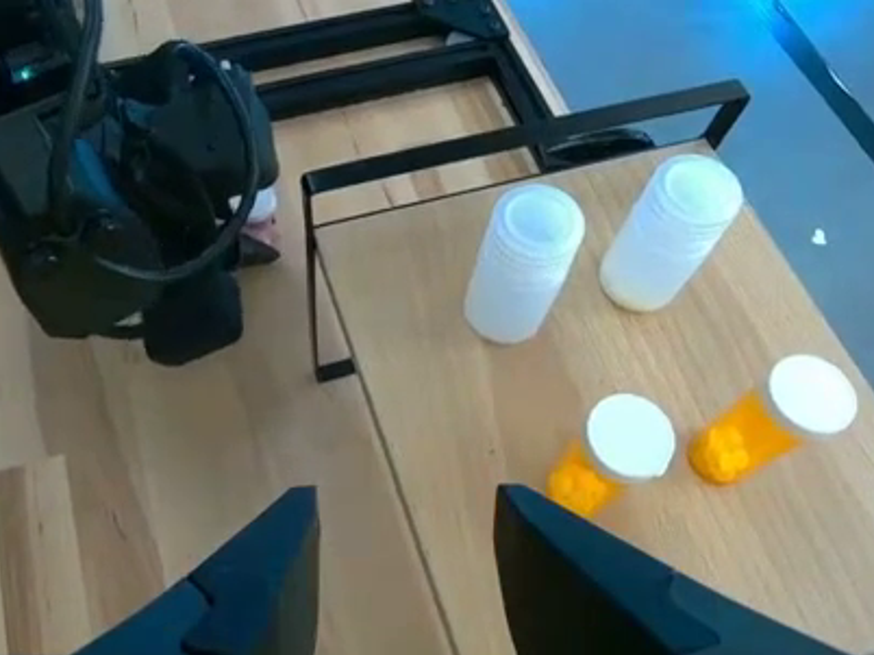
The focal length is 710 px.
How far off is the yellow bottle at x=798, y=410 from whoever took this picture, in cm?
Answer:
21.2 cm
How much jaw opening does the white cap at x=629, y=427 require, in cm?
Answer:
2.7 cm
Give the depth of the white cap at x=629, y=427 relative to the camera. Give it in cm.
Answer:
20.9 cm
